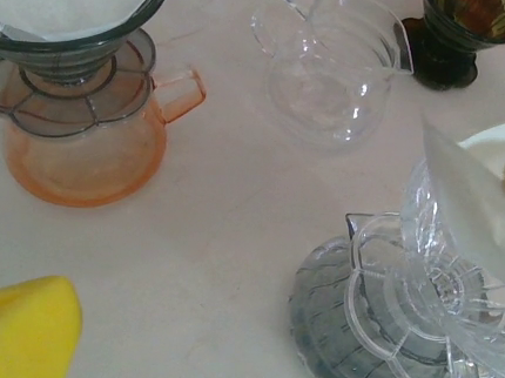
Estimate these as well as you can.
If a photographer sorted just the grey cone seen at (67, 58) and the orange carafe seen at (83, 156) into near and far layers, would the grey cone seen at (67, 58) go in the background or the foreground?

the foreground

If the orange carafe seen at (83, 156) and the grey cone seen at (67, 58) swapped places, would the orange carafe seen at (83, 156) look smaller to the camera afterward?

no

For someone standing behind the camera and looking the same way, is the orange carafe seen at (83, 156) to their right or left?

left

